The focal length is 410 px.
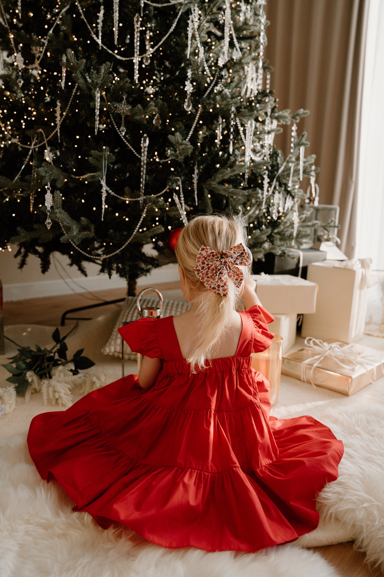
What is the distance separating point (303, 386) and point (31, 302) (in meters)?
2.13

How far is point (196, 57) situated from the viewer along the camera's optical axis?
182 centimetres

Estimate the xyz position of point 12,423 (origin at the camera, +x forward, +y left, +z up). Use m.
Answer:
(1.40, 0.61, -0.46)

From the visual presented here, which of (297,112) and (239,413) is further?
(297,112)

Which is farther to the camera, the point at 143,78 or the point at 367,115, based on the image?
the point at 367,115

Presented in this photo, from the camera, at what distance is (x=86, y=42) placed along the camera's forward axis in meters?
1.72

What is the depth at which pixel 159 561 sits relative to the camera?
820mm

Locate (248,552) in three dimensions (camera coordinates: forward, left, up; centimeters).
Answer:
(85, -12, -55)

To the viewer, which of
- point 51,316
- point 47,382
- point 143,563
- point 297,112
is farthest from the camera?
point 51,316

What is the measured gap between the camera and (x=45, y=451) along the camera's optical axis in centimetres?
109

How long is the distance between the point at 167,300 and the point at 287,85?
2454 millimetres

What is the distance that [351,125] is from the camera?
310 cm

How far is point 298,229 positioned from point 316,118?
5.21ft

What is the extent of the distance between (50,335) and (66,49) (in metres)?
1.34

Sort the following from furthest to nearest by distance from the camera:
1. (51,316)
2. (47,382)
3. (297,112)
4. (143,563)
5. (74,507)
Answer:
(51,316), (297,112), (47,382), (74,507), (143,563)

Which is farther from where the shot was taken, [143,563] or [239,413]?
[239,413]

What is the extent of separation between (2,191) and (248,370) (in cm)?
129

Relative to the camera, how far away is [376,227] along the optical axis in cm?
305

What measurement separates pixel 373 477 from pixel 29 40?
1.98m

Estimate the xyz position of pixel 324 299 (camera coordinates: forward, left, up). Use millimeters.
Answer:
(2135, -693, -56)

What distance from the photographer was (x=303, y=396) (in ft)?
5.45

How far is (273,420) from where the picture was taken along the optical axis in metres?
1.26

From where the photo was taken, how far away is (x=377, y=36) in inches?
114
